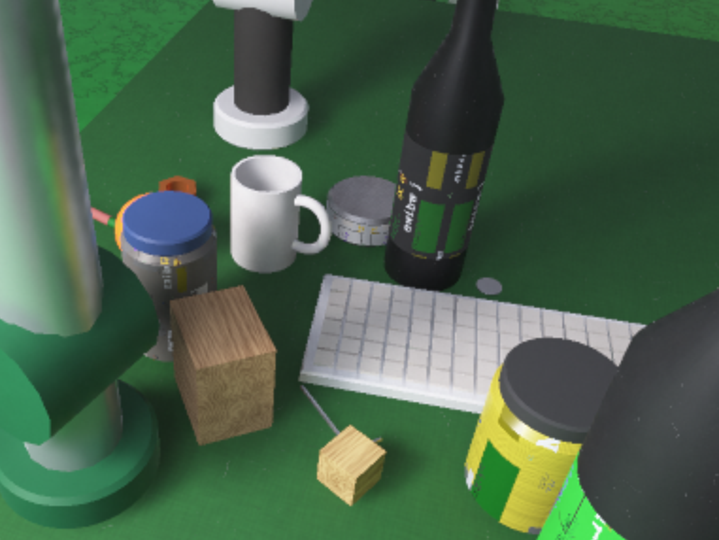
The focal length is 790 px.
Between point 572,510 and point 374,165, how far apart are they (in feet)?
1.864

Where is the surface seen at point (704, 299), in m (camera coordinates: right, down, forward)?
(0.146, 0.013, 0.358)

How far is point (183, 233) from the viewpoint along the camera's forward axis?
581 millimetres

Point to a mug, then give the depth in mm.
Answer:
[270,214], 714 mm

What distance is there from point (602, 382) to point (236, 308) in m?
0.259

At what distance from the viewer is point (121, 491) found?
0.521 m

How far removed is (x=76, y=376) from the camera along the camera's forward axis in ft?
1.472

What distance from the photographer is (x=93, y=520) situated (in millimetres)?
520

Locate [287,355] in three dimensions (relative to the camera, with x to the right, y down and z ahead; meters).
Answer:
(-0.063, 0.074, 0.675)

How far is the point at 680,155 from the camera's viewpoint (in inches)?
39.70

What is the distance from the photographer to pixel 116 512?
529mm

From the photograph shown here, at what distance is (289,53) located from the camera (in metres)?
0.899

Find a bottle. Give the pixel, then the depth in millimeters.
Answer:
(684, 469), 352 millimeters

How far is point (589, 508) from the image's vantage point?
407mm
